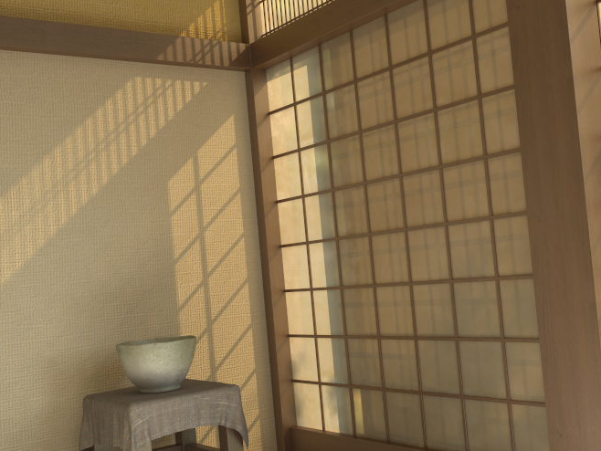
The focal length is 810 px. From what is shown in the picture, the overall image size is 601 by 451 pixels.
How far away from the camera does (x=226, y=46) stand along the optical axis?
446 cm

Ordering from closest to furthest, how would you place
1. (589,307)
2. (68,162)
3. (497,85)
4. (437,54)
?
(589,307), (497,85), (437,54), (68,162)

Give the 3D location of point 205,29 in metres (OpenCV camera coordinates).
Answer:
(-0.52, -1.07, 4.47)

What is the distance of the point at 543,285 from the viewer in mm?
2990

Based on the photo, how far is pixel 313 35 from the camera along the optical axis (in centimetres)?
407

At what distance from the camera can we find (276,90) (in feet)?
14.8

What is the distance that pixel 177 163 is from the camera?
4.29 metres

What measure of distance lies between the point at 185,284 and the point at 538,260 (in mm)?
1948

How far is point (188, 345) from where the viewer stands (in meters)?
3.60

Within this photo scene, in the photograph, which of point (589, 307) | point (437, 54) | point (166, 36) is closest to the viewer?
point (589, 307)

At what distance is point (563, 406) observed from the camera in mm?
2934

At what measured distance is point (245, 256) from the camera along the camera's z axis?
4.48 m

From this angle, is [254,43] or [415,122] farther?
[254,43]

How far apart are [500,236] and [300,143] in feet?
4.69

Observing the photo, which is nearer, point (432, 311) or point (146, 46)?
point (432, 311)

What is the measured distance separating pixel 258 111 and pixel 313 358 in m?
1.39

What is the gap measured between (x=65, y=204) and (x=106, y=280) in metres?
0.42

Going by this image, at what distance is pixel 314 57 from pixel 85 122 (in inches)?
47.5

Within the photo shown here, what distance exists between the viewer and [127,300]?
405cm

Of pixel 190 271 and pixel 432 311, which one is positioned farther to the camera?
pixel 190 271

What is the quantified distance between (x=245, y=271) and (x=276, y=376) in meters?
0.60

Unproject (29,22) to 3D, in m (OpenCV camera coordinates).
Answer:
(-1.27, -0.95, 3.83)

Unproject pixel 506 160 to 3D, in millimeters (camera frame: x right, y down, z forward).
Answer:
(823, -261, 3225)
